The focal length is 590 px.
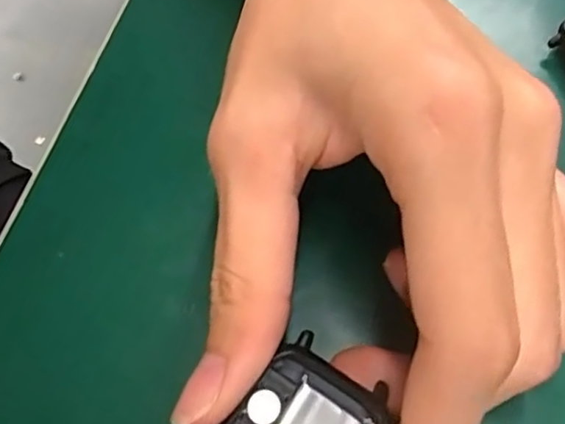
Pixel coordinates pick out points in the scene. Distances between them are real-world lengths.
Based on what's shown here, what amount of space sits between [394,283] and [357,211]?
0.089 ft

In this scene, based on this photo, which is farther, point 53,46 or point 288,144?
point 53,46

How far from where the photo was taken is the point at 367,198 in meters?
0.175

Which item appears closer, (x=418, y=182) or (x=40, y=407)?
(x=418, y=182)

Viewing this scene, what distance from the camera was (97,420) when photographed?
167 millimetres

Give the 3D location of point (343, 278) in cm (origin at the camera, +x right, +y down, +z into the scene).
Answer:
(2.0, 2.0, 19.4)

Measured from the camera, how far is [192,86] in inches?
8.80

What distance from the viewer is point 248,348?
133 mm

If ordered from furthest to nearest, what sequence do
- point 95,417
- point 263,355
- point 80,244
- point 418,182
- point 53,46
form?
1. point 53,46
2. point 80,244
3. point 95,417
4. point 263,355
5. point 418,182

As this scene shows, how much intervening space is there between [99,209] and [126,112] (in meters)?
0.043

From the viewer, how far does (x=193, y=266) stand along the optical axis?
0.181m

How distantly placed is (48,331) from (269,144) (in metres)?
0.083

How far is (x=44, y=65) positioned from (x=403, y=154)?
1253mm

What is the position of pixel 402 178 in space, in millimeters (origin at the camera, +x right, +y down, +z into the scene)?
(24, -7, 114)

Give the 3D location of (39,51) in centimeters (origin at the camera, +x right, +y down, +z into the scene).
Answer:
(-50.9, -34.1, 123.3)

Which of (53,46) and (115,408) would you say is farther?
(53,46)

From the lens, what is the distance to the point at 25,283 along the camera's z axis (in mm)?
180

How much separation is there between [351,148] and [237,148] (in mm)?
28

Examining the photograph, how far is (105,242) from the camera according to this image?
18.8 centimetres

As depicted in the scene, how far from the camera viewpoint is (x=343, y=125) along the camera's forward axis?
0.131 m

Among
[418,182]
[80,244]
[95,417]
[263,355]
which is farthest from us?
[80,244]

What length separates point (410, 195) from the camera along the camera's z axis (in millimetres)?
114

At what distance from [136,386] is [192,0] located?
0.520 ft
